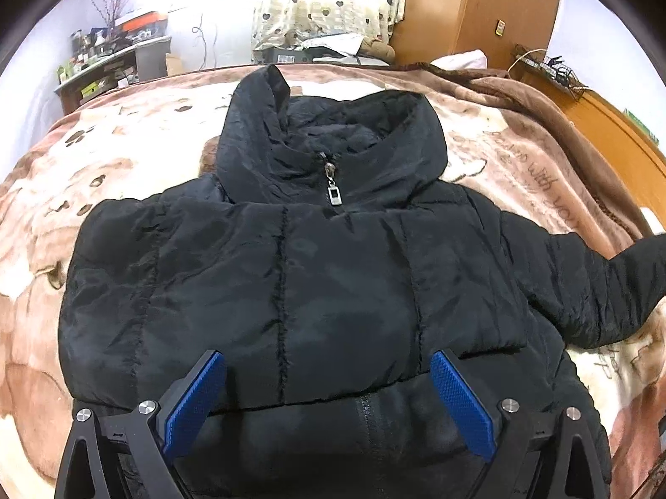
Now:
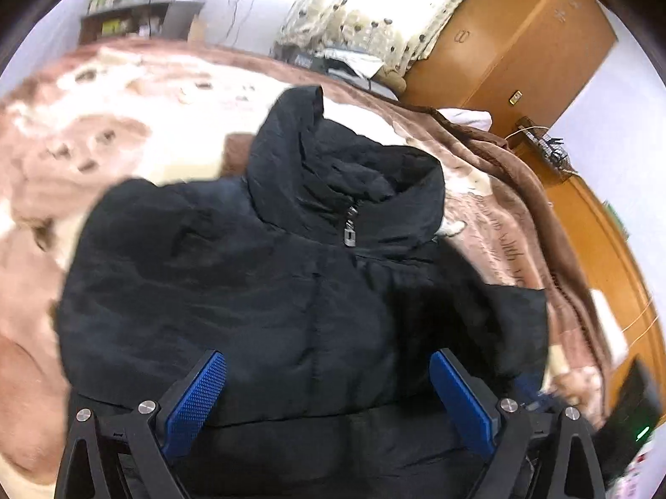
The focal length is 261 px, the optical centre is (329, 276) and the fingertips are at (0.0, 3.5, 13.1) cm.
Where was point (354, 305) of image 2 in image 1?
[328, 263]
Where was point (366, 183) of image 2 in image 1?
[346, 139]
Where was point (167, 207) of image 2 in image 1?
[122, 213]
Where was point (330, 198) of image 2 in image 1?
[302, 162]
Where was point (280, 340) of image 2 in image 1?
[237, 315]
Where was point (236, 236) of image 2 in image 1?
[187, 221]
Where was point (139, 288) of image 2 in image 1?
[113, 293]
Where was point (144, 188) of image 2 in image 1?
[108, 205]
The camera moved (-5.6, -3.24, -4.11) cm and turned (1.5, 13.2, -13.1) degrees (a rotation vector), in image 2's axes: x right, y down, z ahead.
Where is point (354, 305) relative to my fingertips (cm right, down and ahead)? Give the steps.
Same point in image 1: (328, 263)
Lens distortion: small
Without the rotation = (328, 263) rotated by (-1.5, -13.2, 13.1) degrees = (270, 263)
Shift in x = 270 - 354 = -84 px
Pixels from centre = 270 - 329 = -59 px
Depth = (focal length * move right - pixels from centre * move ahead) / shift = (261 * (-5.6) - (-59) * (-4.11)) / (-84) = (-1461.6 - 242.49) / (-84) = -1704.09 / (-84) = 20.3 cm
Right of the camera = (x - centre x) * depth / focal length = (354 - 329) * 20.3 / 261 = 1.9 cm
Down from the camera = (y - centre y) * depth / focal length = (305 - 276) * 20.3 / 261 = 2.3 cm
Offset = (right, down, depth) - fingertips = (1.9, 2.3, 20.3) - (0.0, 3.5, 13.1) = (1.9, -1.2, 7.2) cm
Between the fingers? no
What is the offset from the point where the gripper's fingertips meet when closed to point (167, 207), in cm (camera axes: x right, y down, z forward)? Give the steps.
Same point in image 1: (122, 213)
Lens distortion: too large to triangulate
Depth: about 15.6 cm
Right of the camera: about -11.6 cm
Down from the camera: about -5.0 cm
Offset = (right, down, depth) - fingertips = (-11.6, -5.0, 15.6) - (0.0, 3.5, 13.1) = (-11.6, -8.5, 2.5) cm
Between the fingers? no
